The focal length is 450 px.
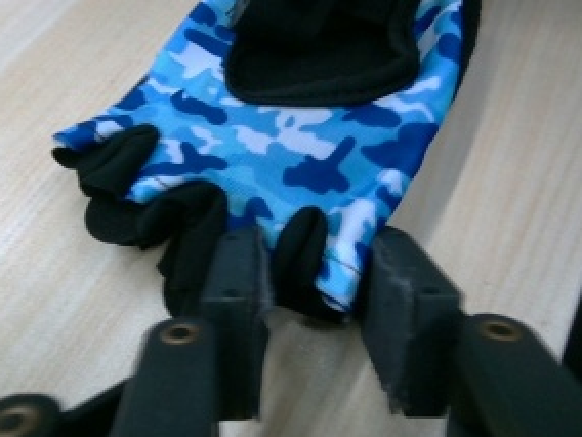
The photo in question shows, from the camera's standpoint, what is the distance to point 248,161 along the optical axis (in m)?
0.121

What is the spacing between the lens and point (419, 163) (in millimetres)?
96

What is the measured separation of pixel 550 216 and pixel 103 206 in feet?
0.379

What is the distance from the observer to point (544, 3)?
16.0cm

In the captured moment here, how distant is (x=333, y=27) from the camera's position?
5.23 inches

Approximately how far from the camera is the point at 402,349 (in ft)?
0.239

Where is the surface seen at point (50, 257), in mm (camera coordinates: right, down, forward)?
(-67, 11, 121)

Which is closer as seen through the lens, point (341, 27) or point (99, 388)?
point (99, 388)

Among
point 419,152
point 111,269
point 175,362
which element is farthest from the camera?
point 111,269

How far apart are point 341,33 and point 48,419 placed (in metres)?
0.120

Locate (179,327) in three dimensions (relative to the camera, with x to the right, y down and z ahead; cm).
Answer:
(-1.7, 1.7, 6.8)

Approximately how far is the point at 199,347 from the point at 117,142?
6.4cm

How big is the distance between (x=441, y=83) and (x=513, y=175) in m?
0.035

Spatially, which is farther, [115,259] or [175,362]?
[115,259]

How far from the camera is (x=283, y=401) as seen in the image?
4.06 inches

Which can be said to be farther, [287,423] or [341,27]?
[341,27]

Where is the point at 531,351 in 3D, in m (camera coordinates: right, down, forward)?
(0.034, 0.019, 0.063)

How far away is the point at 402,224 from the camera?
0.403ft

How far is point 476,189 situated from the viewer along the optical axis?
0.417 feet

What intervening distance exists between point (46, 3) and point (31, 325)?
126mm

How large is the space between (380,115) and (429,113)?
20 mm

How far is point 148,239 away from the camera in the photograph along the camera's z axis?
96 mm

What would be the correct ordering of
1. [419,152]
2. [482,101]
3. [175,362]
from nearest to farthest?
1. [175,362]
2. [419,152]
3. [482,101]
